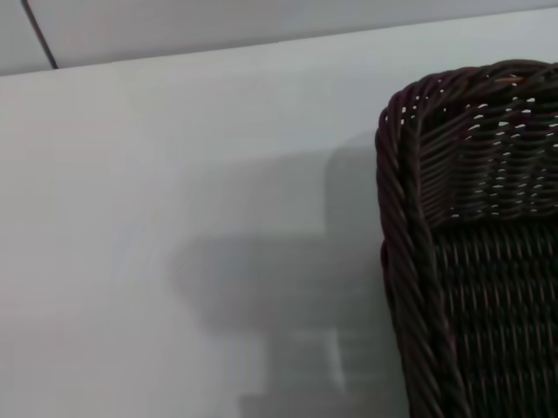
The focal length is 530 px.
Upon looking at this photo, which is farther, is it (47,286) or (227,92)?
(227,92)

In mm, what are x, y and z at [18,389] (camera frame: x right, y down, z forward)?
(-123, 86, 259)

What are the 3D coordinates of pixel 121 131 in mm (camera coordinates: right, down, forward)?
(-96, -51, 337)

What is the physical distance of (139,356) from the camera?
264 mm

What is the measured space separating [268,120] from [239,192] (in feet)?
0.188

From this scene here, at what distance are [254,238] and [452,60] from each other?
18.9cm

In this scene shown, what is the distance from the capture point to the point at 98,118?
341 millimetres

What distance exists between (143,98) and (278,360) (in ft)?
0.633

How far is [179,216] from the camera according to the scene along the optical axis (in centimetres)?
30.6

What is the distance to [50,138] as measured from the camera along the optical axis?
33.4cm

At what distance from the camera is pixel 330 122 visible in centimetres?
34.1

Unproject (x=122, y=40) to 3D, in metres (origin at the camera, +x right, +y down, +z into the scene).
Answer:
(-0.098, -0.112, 0.350)

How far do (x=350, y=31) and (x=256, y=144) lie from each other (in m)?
0.118

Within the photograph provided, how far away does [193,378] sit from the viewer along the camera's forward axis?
0.259 metres

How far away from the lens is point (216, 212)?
1.009 ft

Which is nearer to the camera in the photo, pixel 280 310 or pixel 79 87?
pixel 280 310

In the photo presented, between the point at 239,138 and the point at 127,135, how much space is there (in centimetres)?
7.0

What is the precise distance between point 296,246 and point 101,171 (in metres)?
0.127

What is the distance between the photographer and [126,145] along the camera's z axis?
1.089ft

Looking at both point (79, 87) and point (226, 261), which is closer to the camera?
point (226, 261)

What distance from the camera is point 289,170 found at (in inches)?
12.71
